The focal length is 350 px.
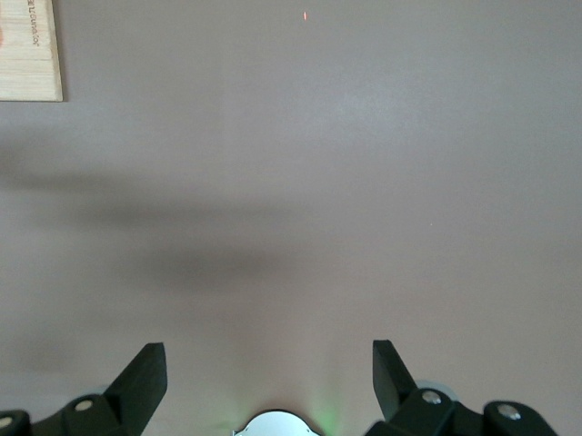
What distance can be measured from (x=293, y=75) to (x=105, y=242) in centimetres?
45.4

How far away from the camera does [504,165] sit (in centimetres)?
60.4

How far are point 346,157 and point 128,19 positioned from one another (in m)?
0.43

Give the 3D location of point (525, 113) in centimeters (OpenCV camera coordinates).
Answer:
(39.1, -17.8, 58.7)

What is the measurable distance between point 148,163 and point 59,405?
1.771 feet

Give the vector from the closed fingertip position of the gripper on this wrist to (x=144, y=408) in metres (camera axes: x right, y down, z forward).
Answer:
(-0.044, 0.010, -0.036)

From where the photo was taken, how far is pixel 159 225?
639 mm

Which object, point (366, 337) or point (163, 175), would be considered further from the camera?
point (366, 337)

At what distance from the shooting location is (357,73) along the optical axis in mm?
583

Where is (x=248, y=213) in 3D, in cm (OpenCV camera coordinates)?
(-8.0, -1.0, 63.2)

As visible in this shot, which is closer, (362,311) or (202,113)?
(202,113)

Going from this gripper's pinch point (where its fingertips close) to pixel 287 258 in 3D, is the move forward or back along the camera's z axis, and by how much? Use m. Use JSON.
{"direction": "forward", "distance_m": 0.482}

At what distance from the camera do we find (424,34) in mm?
568

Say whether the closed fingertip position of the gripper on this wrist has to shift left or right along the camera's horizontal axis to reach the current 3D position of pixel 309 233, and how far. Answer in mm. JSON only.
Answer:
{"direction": "right", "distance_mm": 40}

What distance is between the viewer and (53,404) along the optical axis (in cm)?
71.6

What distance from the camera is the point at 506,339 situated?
2.177 feet

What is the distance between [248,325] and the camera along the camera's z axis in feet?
2.21

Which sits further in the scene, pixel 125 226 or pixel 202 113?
pixel 125 226

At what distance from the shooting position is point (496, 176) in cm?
60.8

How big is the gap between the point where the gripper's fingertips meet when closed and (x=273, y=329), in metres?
0.53

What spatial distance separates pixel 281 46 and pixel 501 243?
1.696 feet

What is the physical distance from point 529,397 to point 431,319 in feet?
0.86

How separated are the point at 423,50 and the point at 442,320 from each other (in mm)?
481

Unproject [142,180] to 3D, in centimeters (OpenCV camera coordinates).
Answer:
(-26.9, -7.0, 62.4)

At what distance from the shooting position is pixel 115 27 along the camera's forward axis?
57.9cm
